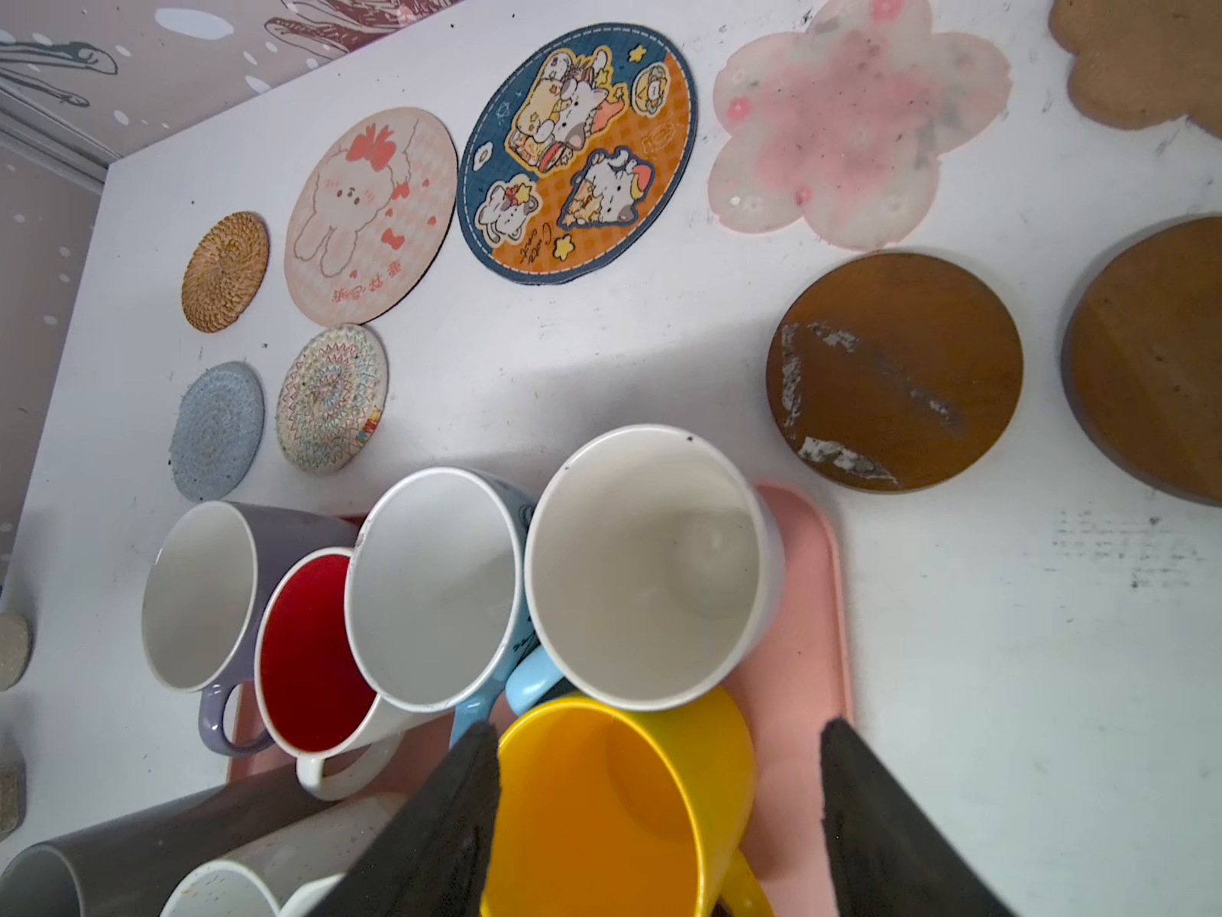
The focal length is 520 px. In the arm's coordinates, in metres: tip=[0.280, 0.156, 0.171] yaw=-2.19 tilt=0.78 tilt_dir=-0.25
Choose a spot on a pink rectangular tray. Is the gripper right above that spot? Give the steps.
Pink rectangular tray: pixel (785, 685)
Spot straight below the gripper: (774, 658)
Gap right in the picture ≈ 0.005 m
Gap up in the picture ≈ -0.012 m
Picture right, in the arm's axes = (cos(yaw), sin(yaw)) = (cos(-2.19), sin(-2.19)) = (-0.580, -0.814)
Picture up, in the arm's axes = (-sin(yaw), cos(yaw)) = (0.814, -0.580)
Move = gap right × picture right + gap up × picture up = 0.005 × (-0.580, -0.814) + (-0.012) × (0.814, -0.580) = (-0.013, 0.003) m
Target = tip + move = (0.280, 0.156) + (-0.013, 0.003) = (0.267, 0.159) m
Length of the move = √((-0.013)² + 0.003²) = 0.013 m
Lined up (within 0.02 m)? 0.013 < 0.02, so yes
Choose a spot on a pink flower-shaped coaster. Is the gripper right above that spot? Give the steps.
Pink flower-shaped coaster: pixel (846, 100)
Spot straight below the gripper: (774, 658)
Gap right in the picture ≈ 0.053 m
Gap up in the picture ≈ 0.274 m
Picture right, in the arm's axes = (cos(yaw), sin(yaw)) = (cos(-2.19), sin(-2.19)) = (-0.580, -0.814)
Picture up, in the arm's axes = (-sin(yaw), cos(yaw)) = (0.814, -0.580)
Move = gap right × picture right + gap up × picture up = 0.053 × (-0.580, -0.814) + 0.274 × (0.814, -0.580) = (0.192, -0.202) m
Target = tip + move = (0.280, 0.156) + (0.192, -0.202) = (0.472, -0.046) m
Length of the move = √(0.192² + (-0.202)²) = 0.279 m
Lined up (within 0.02 m)? 0.279 ≥ 0.02, so no
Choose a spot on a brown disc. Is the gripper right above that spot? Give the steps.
Brown disc: pixel (897, 348)
Spot straight below the gripper: (774, 658)
Gap right in the picture ≈ 0.065 m
Gap up in the picture ≈ 0.131 m
Picture right, in the arm's axes = (cos(yaw), sin(yaw)) = (cos(-2.19), sin(-2.19)) = (-0.580, -0.814)
Picture up, in the arm's axes = (-sin(yaw), cos(yaw)) = (0.814, -0.580)
Move = gap right × picture right + gap up × picture up = 0.065 × (-0.580, -0.814) + 0.131 × (0.814, -0.580) = (0.069, -0.129) m
Target = tip + move = (0.280, 0.156) + (0.069, -0.129) = (0.349, 0.027) m
Length of the move = √(0.069² + (-0.129)²) = 0.146 m
Lined up (within 0.02 m)? 0.146 ≥ 0.02, so no
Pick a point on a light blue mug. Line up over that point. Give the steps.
Light blue mug: pixel (439, 625)
Spot straight below the gripper: (774, 658)
Gap right in the picture ≈ -0.131 m
Gap up in the picture ≈ 0.013 m
Picture right, in the arm's axes = (cos(yaw), sin(yaw)) = (cos(-2.19), sin(-2.19)) = (-0.580, -0.814)
Picture up, in the arm's axes = (-sin(yaw), cos(yaw)) = (0.814, -0.580)
Move = gap right × picture right + gap up × picture up = -0.131 × (-0.580, -0.814) + 0.013 × (0.814, -0.580) = (0.087, 0.099) m
Target = tip + move = (0.280, 0.156) + (0.087, 0.099) = (0.367, 0.255) m
Length of the move = √(0.087² + 0.099²) = 0.132 m
Lined up before moving (within 0.02 m)? 0.132 ≥ 0.02, so no
